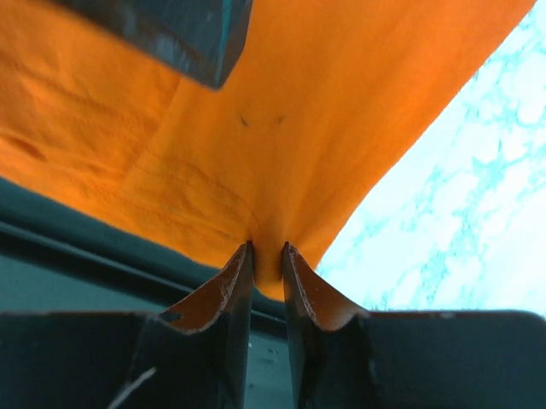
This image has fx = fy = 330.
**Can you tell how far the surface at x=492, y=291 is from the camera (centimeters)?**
~25.4 centimeters.

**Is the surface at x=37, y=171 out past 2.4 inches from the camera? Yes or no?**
Yes.

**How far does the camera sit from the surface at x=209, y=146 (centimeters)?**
~13.1 centimeters.

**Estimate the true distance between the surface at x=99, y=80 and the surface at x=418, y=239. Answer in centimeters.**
~18.6 centimeters.

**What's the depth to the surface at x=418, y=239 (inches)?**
~8.1 inches.

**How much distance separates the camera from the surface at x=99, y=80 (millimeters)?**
~113 millimeters.

